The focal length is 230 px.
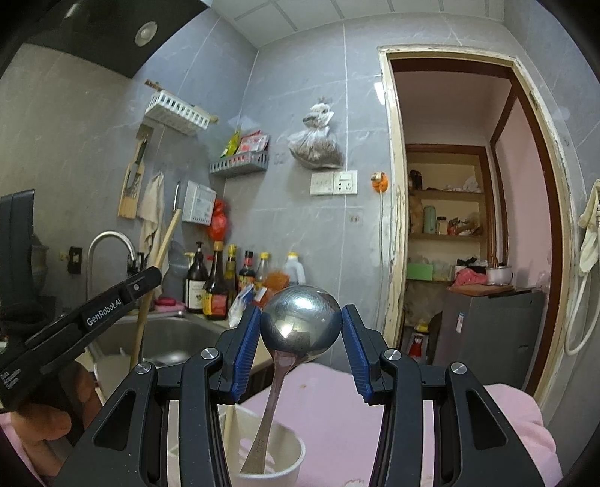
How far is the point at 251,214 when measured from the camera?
93.6 centimetres

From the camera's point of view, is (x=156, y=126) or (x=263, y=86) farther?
(x=263, y=86)

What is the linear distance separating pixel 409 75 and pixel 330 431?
6.643 ft

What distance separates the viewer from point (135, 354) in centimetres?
14.9

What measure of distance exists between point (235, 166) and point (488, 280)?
1.498 m

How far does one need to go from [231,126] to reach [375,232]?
2.875ft

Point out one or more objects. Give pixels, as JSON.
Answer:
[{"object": "cup", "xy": [278, 461]}]

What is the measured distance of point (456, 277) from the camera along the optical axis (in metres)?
1.434

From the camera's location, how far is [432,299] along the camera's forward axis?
1691mm

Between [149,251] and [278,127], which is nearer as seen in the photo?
[149,251]

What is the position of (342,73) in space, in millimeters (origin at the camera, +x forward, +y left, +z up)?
(795, -199, 788)

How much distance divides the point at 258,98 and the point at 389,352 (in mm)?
1264

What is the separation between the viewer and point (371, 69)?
733mm

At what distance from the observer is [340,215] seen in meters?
0.760

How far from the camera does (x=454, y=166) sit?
5.500 feet

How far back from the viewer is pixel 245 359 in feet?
0.274

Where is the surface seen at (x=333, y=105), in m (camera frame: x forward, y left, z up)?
(0.802, -0.148, 0.594)

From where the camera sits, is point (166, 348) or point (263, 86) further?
point (263, 86)
